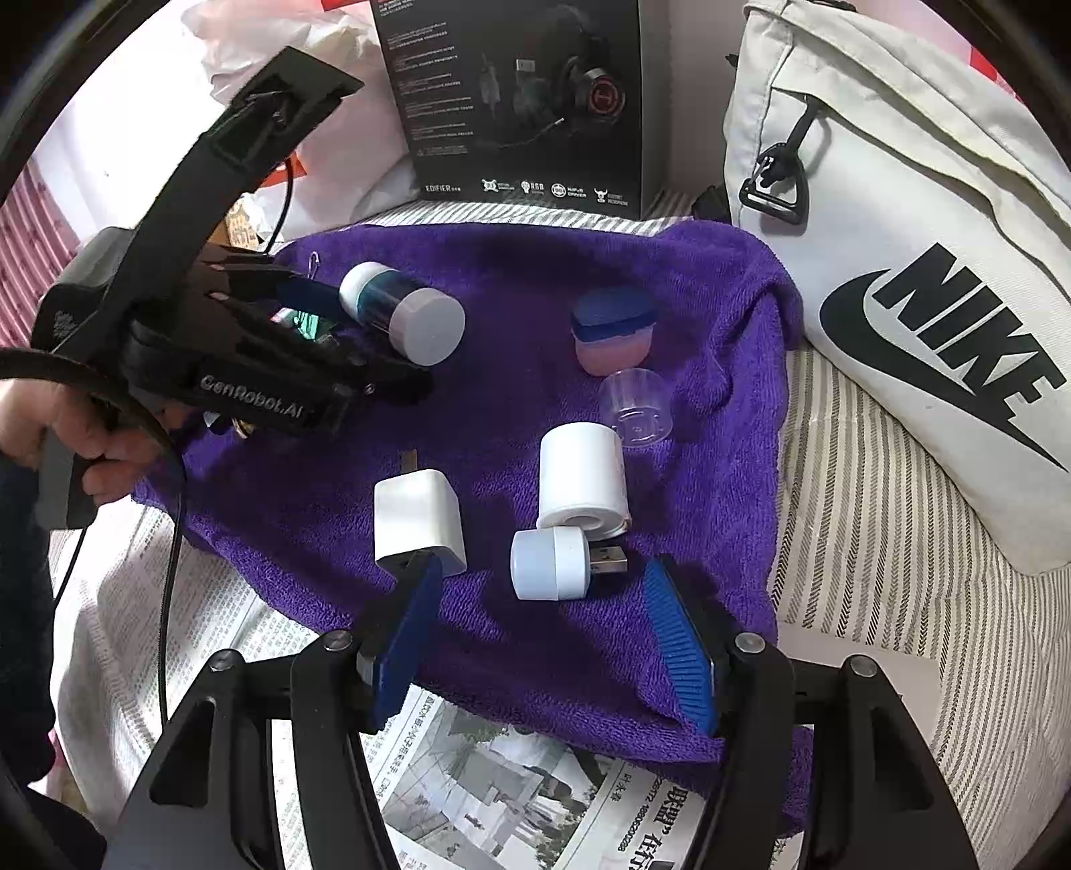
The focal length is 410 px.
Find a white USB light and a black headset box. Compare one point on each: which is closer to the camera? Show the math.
White USB light: at (559, 563), depth ≈ 11.5 cm
Black headset box: at (522, 101), depth ≈ 21.3 cm
Compare the depths: 11.5 < 21.3
Closer: white USB light
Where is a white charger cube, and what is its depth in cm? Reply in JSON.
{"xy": [418, 526], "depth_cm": 12.1}
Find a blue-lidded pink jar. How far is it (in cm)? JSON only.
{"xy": [612, 328], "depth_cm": 15.4}
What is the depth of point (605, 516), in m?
0.12
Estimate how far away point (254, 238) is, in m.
0.56
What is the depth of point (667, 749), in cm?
7.5
